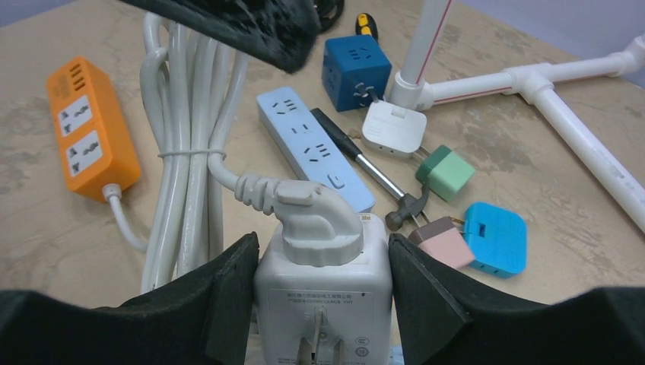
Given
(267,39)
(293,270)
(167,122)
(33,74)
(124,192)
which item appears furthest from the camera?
(33,74)

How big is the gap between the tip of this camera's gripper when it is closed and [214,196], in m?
0.056

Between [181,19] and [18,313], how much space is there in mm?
59

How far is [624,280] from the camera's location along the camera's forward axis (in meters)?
0.308

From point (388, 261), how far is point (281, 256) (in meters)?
0.043

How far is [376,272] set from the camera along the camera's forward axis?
123 mm

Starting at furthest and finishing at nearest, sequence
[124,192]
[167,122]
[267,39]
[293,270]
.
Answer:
[124,192] → [167,122] → [293,270] → [267,39]

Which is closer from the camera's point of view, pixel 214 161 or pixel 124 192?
pixel 214 161

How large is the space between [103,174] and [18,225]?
0.293 ft

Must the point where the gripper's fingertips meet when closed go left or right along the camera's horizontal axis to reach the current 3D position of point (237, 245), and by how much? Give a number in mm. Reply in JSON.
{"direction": "left", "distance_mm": 34}

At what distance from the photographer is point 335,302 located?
124mm

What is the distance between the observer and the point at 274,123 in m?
0.334

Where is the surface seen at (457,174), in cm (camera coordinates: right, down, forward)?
(12.7, -1.3, 32.4)

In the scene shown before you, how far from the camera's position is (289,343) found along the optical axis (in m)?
0.132

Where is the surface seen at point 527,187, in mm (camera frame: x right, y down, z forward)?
(216, 0, 357)

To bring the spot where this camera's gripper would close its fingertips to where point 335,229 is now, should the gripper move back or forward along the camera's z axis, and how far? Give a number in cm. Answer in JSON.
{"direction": "back", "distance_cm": 1.9}

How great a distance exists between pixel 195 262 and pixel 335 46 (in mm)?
297

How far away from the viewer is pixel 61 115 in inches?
12.31

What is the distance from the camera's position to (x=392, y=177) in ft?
1.139

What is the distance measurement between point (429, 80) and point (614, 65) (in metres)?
0.273

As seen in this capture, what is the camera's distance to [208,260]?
151 mm

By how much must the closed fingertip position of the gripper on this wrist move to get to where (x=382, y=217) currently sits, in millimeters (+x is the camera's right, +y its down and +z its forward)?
(54, 3, 171)

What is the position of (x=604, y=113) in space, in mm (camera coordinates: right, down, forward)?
(371, -99, 439)

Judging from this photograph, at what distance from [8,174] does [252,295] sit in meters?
0.325

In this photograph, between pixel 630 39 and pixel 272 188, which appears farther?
pixel 630 39

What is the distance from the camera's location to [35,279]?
260 millimetres

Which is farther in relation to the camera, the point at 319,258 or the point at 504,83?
the point at 504,83
